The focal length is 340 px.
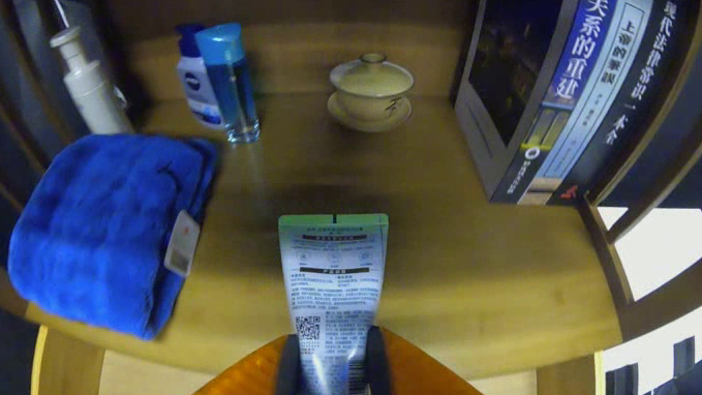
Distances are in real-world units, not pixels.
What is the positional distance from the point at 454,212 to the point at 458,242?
35 mm

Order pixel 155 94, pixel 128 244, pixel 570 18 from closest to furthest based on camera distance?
1. pixel 570 18
2. pixel 128 244
3. pixel 155 94

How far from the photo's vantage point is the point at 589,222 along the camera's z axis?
27.6 centimetres

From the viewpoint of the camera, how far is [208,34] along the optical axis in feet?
0.78

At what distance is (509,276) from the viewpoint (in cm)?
24.9

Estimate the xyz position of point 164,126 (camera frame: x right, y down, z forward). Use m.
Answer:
(-0.234, -0.105, 0.374)

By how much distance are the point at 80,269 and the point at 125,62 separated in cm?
33.9

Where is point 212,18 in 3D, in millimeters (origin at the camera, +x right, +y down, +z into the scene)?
(-156, -240, 315)

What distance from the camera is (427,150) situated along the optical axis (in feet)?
1.14

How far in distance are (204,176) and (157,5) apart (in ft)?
0.86

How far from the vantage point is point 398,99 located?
0.33 m

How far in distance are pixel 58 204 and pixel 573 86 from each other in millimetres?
422

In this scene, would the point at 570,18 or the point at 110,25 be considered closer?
the point at 570,18

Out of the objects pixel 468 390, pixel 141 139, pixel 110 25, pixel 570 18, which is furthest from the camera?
pixel 110 25

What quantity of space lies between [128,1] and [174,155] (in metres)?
0.27

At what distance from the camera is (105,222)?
206 millimetres

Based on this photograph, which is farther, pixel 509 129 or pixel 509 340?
pixel 509 129

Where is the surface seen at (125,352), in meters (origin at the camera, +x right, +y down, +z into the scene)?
(-0.175, 0.138, 0.194)

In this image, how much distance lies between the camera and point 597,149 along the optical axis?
0.760 feet

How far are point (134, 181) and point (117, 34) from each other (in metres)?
0.28

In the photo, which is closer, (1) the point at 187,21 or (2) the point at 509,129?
(2) the point at 509,129

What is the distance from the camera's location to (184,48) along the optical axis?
280 millimetres

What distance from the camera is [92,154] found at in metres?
0.25
